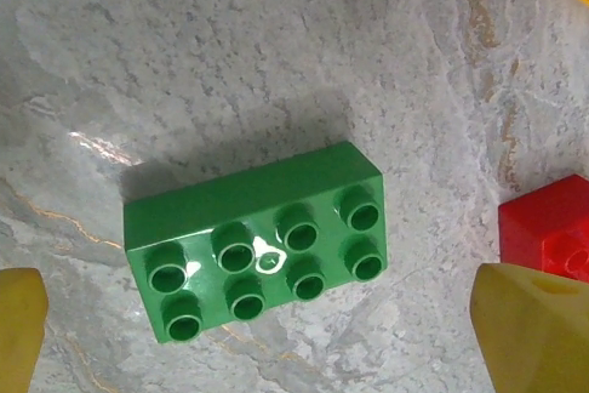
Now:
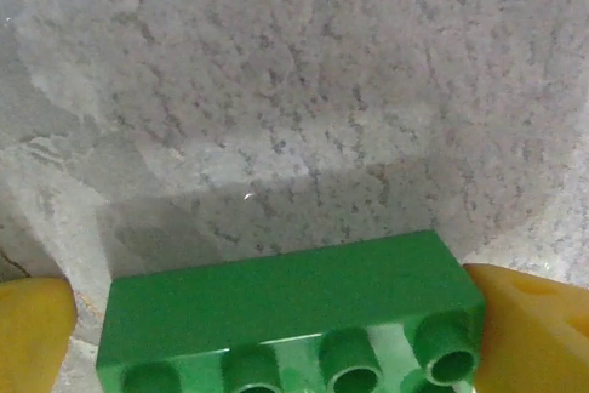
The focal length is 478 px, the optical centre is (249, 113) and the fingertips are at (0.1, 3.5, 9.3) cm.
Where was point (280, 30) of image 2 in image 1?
[199, 8]
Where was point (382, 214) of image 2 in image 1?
[288, 136]
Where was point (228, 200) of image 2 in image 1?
[176, 134]
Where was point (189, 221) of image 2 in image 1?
[150, 152]
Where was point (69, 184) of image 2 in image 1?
[60, 131]
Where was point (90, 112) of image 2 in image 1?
[72, 75]
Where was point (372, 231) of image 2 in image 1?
[283, 150]
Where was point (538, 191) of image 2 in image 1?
[397, 110]
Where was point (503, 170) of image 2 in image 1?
[369, 97]
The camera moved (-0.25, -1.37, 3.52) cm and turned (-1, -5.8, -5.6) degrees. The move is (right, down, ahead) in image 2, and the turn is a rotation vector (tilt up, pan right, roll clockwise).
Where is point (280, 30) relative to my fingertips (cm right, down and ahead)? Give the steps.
In image 1: (199, 8)
Lens distortion: small
With the camera's turn undone = (199, 8) rotated by (1, 5.8, 5.6) degrees = (258, -2)
Parallax in y = -2 - 30 = -32 px
Pixels from centre = -2 - 113 = -115 px
Depth = (focal length * move down - pixels from centre * move ahead) / parallax = (478 * (-1.37) - (-115) * 3.52) / (-32) = (-654.86 - (-404.8)) / (-32) = -250.06 / (-32) = 7.8 cm
Right of the camera = (x - centre x) * depth / focal length = (280 - 249) * 7.8 / 478 = 0.5 cm
Down from the camera = (y - centre y) * depth / focal length = (30 - 113) * 7.8 / 478 = -1.4 cm
Offset = (right, down, depth) - fingertips = (0.5, -1.4, 7.8) - (0.1, 3.5, 9.3) = (0.4, -4.9, -1.5) cm
Would closing now pinch that exact spot? no
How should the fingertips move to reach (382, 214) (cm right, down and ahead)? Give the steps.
In image 1: (288, 136)
Lens distortion: small
With the camera's turn undone = (288, 136) rotated by (1, 5.8, 5.6) degrees = (335, 134)
Parallax in y = 134 - 214 = -80 px
Pixels from centre = 134 - 113 = 21 px
Depth = (focal length * move down - pixels from centre * move ahead) / parallax = (478 * (-1.37) - 21 * 3.52) / (-80) = (-654.86 - 73.92) / (-80) = -728.78 / (-80) = 9.1 cm
Right of the camera = (x - centre x) * depth / focal length = (382 - 249) * 9.1 / 478 = 2.5 cm
Down from the camera = (y - centre y) * depth / focal length = (214 - 113) * 9.1 / 478 = 1.9 cm
Offset = (right, down, depth) - fingertips = (2.5, 1.9, 9.1) - (0.1, 3.5, 9.3) = (2.4, -1.6, -0.2) cm
Would closing now pinch that exact spot? maybe
